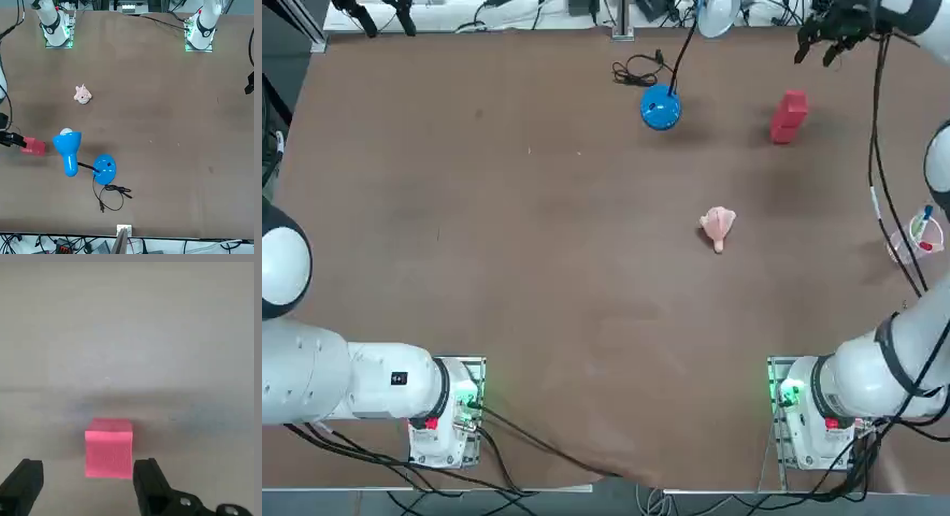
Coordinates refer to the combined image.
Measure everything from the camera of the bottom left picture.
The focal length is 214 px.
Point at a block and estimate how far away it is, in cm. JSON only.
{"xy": [109, 448], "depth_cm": 26.4}
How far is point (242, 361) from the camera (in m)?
0.36
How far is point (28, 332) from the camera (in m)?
0.39
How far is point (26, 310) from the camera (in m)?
0.39
